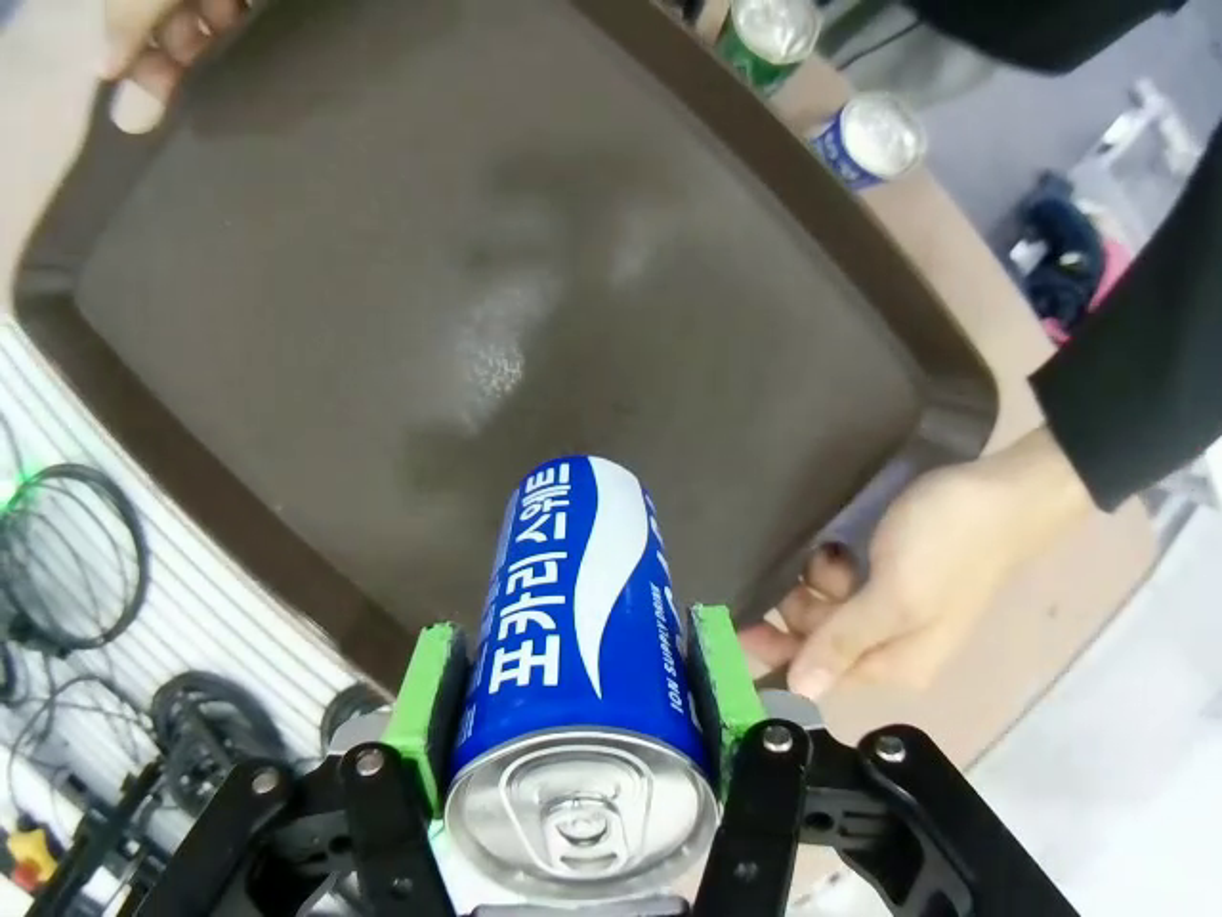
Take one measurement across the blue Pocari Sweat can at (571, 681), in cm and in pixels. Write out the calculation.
Real span ~ 4.5 cm
Edges: (467, 701), (685, 660)
Apparent span = sqrt((685 - 467)**2 + (701 - 660)**2) = 222 px
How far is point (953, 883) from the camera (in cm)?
7.7
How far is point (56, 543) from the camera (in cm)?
62.8
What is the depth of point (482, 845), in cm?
11.2
